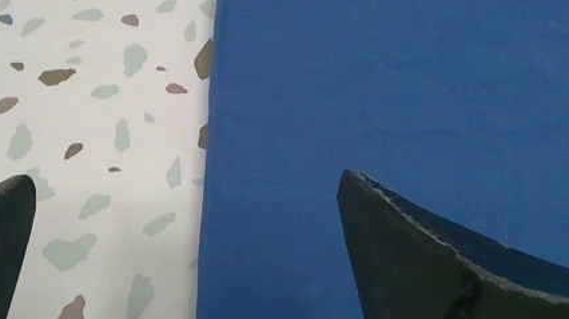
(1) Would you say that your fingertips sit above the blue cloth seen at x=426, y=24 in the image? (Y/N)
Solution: N.
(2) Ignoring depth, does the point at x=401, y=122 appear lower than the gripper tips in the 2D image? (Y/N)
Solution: N.
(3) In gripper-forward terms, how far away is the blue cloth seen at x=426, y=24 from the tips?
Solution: About 12.7 cm, forward only.
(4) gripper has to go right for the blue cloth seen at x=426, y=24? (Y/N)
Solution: Y
